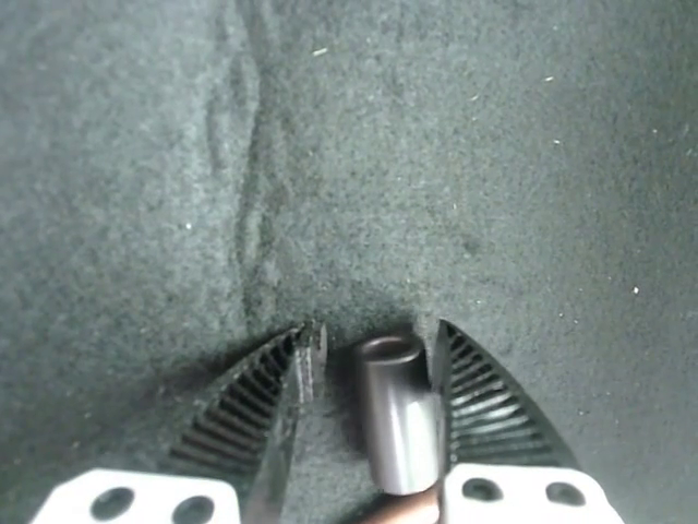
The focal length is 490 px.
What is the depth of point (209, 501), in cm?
7.3
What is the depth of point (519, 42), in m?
0.15
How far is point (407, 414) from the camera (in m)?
0.13
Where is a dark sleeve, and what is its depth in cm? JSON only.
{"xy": [392, 419], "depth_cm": 12.9}
